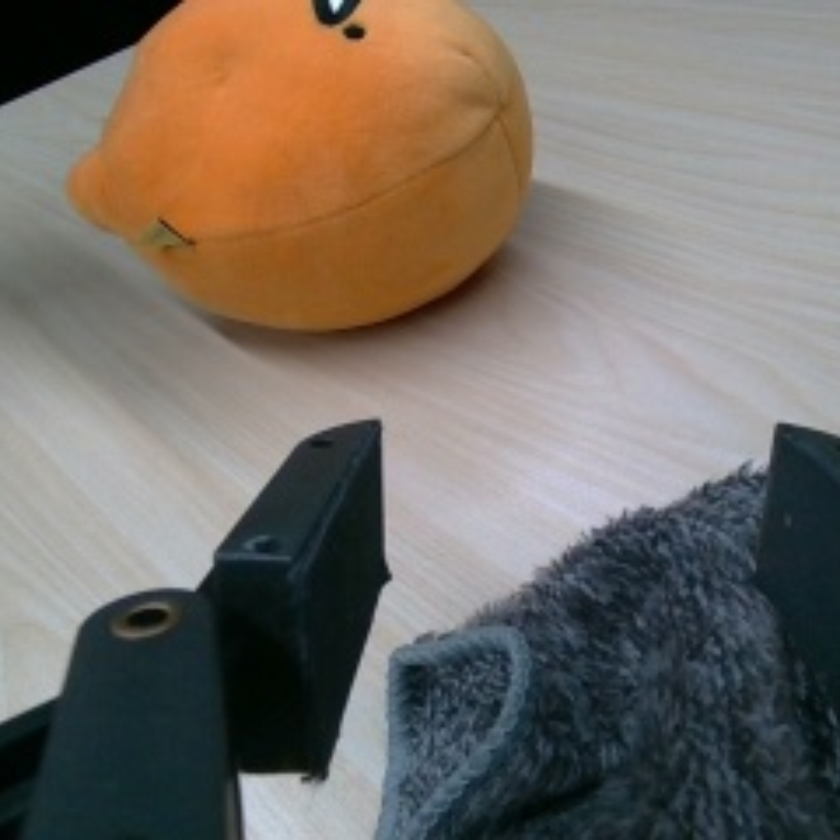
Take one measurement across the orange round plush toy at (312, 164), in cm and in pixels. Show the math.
Actual size ≈ 14.4 cm
Edge pixels: (78, 164), (530, 164)
Apparent size = 530 - 78 = 452 px
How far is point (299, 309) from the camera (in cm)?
24.3
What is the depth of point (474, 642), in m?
0.150
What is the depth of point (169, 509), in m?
0.229
